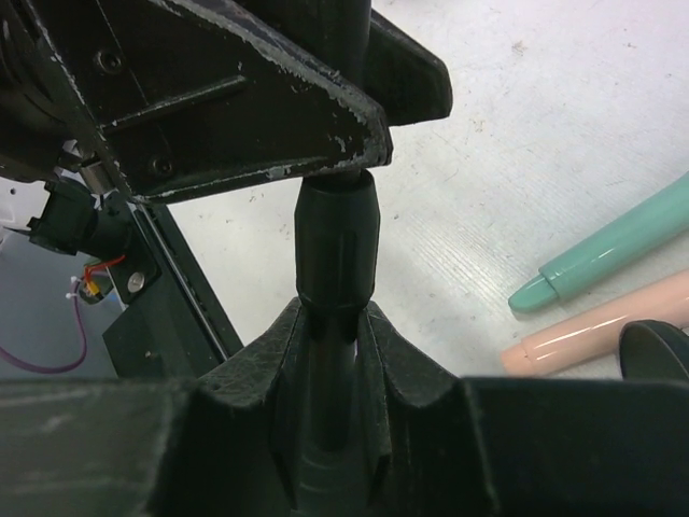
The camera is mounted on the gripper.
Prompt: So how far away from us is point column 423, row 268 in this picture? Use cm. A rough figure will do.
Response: About 41 centimeters.

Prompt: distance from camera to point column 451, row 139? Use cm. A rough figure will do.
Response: About 45 centimeters.

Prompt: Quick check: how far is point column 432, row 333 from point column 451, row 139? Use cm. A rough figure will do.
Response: About 21 centimeters.

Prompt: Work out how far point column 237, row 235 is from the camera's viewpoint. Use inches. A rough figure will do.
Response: About 21 inches.

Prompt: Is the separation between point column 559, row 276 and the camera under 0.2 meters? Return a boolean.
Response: False

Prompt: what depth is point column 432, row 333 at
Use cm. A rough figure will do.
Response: About 39 centimeters.

